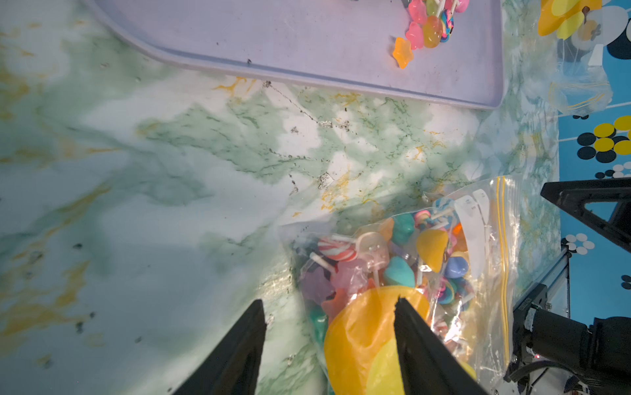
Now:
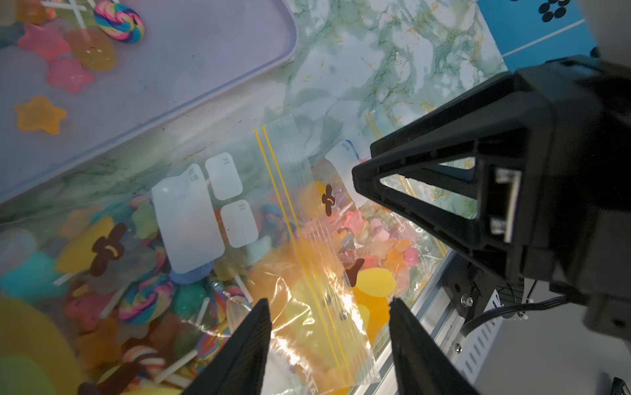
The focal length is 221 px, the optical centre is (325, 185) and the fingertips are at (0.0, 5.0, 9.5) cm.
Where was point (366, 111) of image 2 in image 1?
[502, 173]
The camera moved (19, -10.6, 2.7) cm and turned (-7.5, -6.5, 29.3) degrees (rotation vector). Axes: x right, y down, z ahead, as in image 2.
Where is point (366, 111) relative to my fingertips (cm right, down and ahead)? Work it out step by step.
Same point in image 1: (502, 173)
Lens distortion: small
Without the rotation = (502, 173) rotated by (7.5, 6.5, -29.3) degrees = (514, 36)
Disparity in x = 514 - 366 = 148 px
Pixels from centre = 514 - 325 = 189 px
Depth = (focal length · move right - pixels from centre · move ahead) / disparity = (221 · 19 - 189 · 2.7) / 148 = (4199 - 510.3) / 148 = 3688.7 / 148 = 24.9 cm
Right of the camera ≈ 4.6 cm
Down from the camera ≈ -7.8 cm
Offset = (right, down, depth) - fingertips = (4.6, -7.8, 24.9) - (0.0, 5.0, 9.5) = (4.6, -12.8, 15.4) cm
Between the fingers? no
